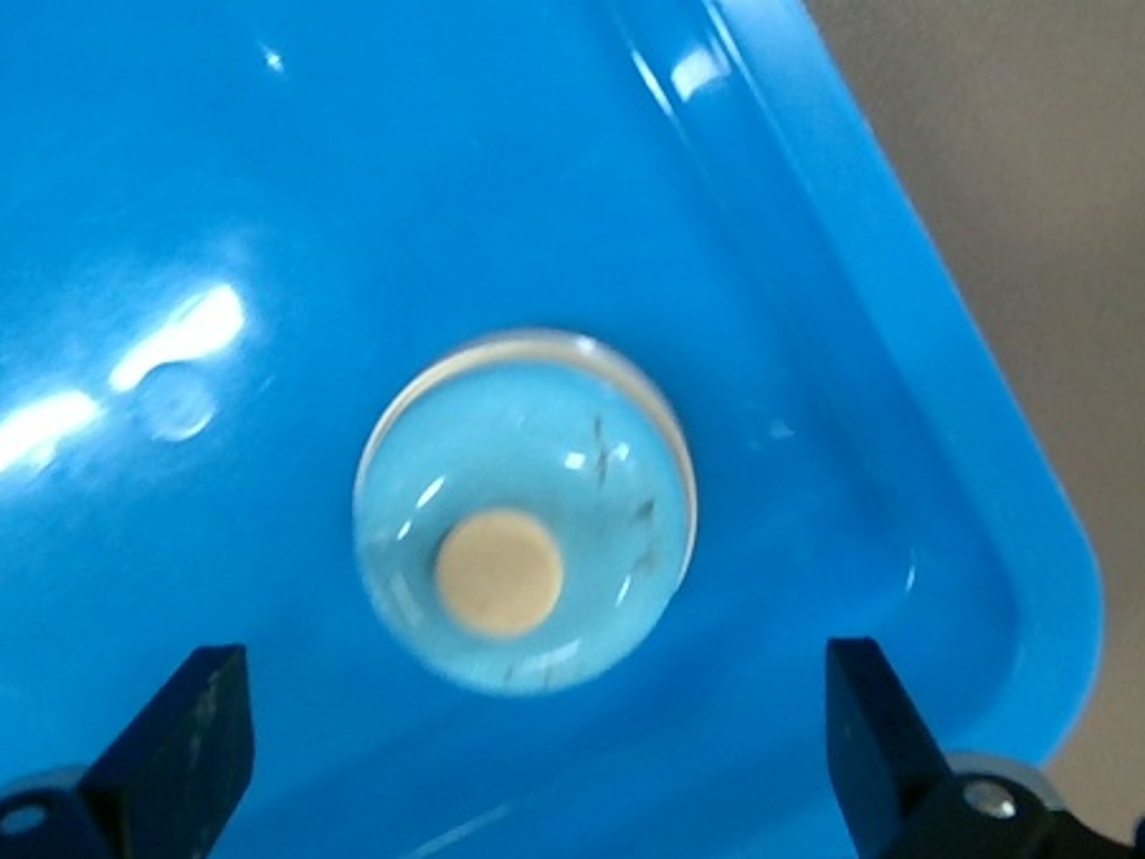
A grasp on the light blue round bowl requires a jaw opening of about 0.064 m.
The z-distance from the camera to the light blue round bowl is 0.164 m.
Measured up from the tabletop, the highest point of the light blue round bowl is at 0.039 m.
